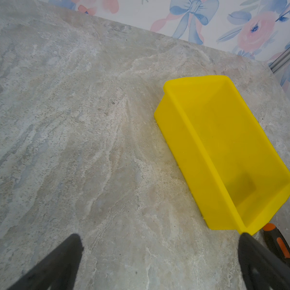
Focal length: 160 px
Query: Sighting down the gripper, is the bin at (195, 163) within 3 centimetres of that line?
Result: no
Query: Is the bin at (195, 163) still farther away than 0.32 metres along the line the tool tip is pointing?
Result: no
